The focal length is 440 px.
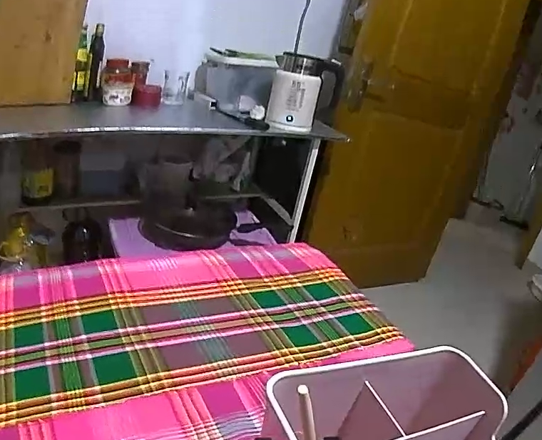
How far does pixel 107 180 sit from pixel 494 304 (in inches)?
79.92

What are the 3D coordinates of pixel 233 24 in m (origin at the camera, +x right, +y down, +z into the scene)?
(-0.148, -0.755, 1.550)

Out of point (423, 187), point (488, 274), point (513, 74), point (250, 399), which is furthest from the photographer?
point (513, 74)

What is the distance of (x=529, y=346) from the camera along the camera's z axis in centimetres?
187.1

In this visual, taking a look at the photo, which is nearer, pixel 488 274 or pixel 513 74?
pixel 488 274

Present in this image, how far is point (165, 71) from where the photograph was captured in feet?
4.945

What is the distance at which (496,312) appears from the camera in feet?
6.889

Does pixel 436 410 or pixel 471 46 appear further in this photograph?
pixel 471 46

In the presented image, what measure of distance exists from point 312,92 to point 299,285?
86.8 centimetres

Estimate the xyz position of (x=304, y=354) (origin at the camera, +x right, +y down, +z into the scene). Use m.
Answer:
(0.035, 0.142, 0.448)

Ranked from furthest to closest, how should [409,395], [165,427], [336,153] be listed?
[336,153] > [165,427] > [409,395]

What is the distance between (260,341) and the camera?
0.454 m

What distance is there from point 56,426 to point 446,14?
5.685ft

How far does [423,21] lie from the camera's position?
1441mm

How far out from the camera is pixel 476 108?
5.864 ft

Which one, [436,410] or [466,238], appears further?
[466,238]

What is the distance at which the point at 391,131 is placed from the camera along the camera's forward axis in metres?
1.624

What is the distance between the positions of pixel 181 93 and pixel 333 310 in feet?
4.014

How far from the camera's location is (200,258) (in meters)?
0.597

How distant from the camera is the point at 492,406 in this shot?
0.240 meters

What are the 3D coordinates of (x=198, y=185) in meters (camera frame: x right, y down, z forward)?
(-0.262, -0.131, 1.592)

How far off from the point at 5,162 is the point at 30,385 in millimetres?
1152

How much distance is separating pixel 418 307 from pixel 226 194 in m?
1.047
